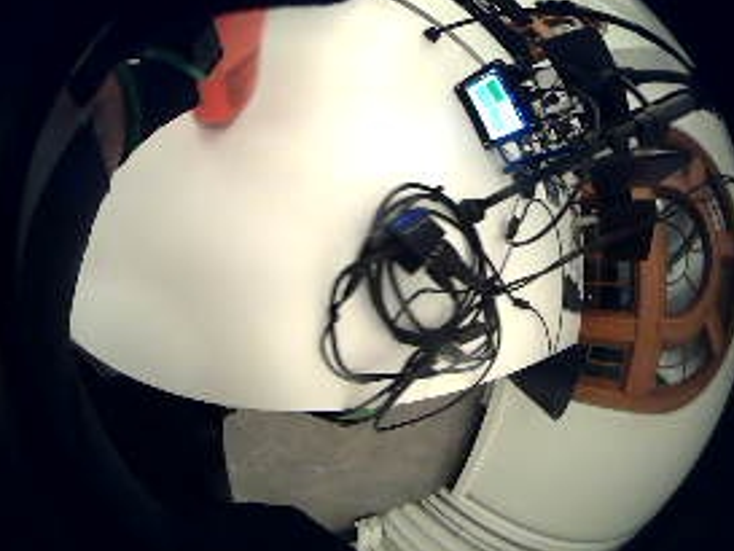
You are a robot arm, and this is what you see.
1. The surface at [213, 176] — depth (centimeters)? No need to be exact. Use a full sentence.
From the viewpoint of this photo, the surface at [213, 176] is 14 cm away.
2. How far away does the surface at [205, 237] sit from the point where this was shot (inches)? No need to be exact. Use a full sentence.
Seen from the camera, the surface at [205, 237] lies at a depth of 5 in.
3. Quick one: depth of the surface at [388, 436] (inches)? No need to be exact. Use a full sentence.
In camera coordinates, the surface at [388, 436] has a depth of 43 in.
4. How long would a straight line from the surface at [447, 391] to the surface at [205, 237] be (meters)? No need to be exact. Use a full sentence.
The vector from the surface at [447, 391] to the surface at [205, 237] has a length of 0.33 m.
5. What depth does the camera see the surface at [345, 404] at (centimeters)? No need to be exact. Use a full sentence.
The surface at [345, 404] has a depth from the camera of 19 cm.
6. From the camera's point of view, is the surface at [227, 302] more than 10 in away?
nope
